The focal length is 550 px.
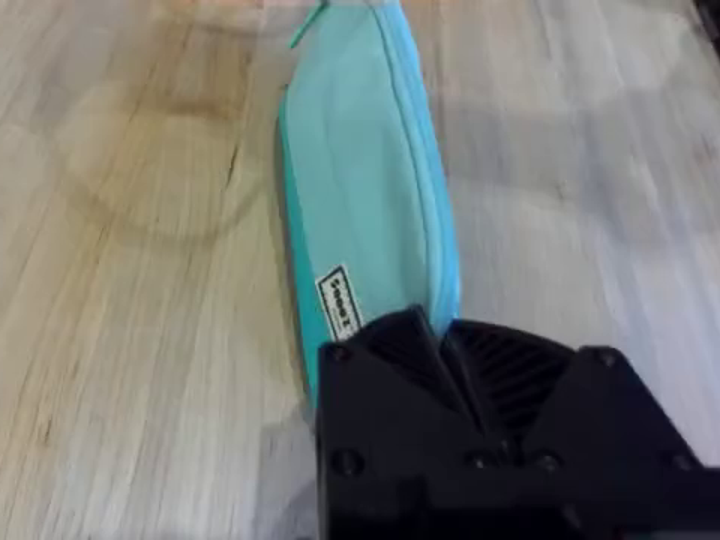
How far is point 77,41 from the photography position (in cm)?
34.7

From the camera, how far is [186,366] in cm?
25.7

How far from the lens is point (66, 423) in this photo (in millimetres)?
233

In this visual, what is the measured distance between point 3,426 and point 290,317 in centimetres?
13.9

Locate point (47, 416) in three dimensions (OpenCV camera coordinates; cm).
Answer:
(-14.0, 6.5, 23.2)

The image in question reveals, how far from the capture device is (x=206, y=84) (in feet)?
1.151

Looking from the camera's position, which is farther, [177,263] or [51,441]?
[177,263]

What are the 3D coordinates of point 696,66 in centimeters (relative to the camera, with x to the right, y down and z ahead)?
(26.9, -16.3, 46.8)

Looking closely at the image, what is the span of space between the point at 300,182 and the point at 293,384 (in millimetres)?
97

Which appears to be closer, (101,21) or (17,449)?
(17,449)

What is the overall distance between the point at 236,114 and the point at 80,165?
100 millimetres

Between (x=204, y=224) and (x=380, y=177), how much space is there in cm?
12.8

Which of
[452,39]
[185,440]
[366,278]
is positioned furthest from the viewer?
[452,39]

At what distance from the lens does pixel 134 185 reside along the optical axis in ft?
0.989

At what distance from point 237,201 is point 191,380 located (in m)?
0.108

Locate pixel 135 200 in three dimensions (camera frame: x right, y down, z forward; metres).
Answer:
(-0.125, -0.039, 0.297)

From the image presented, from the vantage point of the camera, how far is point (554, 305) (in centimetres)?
32.1

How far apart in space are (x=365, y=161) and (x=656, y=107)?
315 mm

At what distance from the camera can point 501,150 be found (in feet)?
1.232

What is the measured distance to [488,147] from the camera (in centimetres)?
37.5

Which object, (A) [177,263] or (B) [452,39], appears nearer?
(A) [177,263]

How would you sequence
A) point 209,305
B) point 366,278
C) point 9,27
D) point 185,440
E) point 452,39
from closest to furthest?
point 366,278 < point 185,440 < point 209,305 < point 9,27 < point 452,39

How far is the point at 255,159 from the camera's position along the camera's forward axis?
0.328 meters
